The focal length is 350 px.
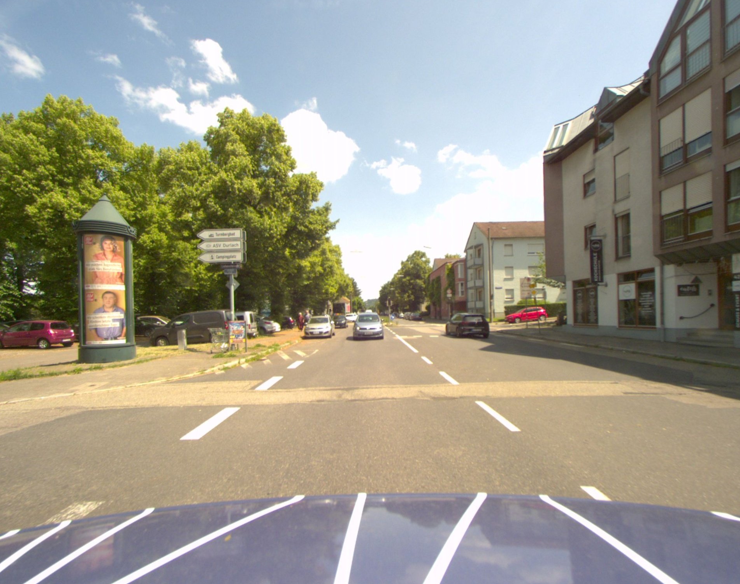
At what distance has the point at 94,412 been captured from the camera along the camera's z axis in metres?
6.47

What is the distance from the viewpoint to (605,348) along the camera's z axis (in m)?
15.4

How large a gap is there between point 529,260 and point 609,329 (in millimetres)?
28265

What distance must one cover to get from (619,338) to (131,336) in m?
20.5

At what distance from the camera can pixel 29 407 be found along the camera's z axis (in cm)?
711

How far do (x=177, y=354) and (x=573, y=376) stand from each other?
13.4 m

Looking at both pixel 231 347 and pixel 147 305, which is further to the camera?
pixel 147 305

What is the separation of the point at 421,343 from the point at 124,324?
45.3 feet

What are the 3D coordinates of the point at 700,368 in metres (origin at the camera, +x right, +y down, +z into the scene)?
(9.22, 2.17, 9.95)

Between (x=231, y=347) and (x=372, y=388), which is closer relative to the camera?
(x=372, y=388)

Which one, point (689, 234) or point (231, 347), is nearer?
point (689, 234)

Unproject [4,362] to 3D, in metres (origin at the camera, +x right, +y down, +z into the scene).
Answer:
(-14.53, 2.83, 13.62)

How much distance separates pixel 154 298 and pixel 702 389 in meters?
37.8

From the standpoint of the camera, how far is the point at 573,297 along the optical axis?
20.7 m

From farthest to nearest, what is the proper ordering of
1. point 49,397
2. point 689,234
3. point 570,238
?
point 570,238, point 689,234, point 49,397

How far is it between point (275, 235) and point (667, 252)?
17350mm

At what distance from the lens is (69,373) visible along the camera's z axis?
995cm

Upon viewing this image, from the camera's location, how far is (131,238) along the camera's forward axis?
11598 millimetres

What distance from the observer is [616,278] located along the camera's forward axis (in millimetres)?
17373

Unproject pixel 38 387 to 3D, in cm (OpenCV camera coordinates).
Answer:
(-837, 243, 861)

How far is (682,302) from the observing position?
14.0m

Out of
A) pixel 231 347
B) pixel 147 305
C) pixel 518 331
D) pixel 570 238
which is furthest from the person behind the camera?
pixel 147 305

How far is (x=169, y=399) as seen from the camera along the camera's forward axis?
7332 millimetres
